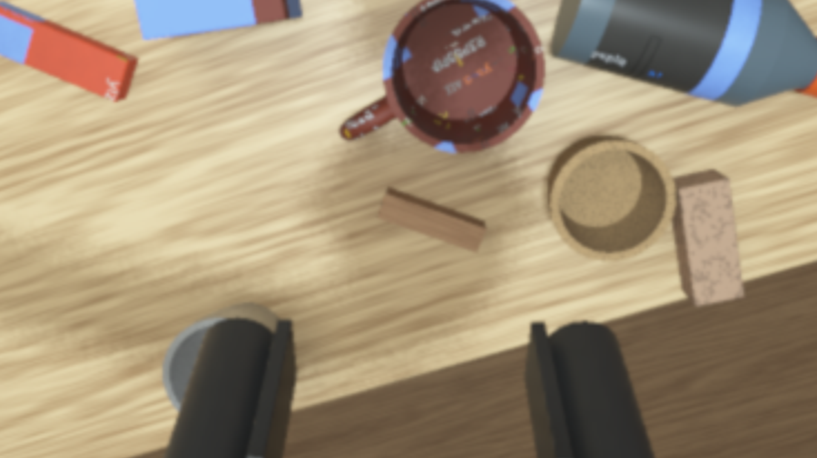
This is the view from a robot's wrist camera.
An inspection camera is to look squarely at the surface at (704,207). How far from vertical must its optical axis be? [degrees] 0°.
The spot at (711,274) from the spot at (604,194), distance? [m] 0.074 m.
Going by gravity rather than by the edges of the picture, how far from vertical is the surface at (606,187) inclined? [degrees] 90°.
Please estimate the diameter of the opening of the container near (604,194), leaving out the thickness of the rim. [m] 0.056 m.
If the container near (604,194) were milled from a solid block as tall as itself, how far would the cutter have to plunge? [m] 0.038 m.
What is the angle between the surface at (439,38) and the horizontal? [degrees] 0°.
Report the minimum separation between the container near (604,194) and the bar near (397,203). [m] 0.036 m.
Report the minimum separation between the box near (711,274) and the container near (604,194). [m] 0.006 m.
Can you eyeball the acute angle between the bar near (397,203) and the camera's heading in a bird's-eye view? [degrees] 75°.
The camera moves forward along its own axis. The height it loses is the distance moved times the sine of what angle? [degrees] 74°.
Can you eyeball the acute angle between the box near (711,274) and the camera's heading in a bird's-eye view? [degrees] 18°.
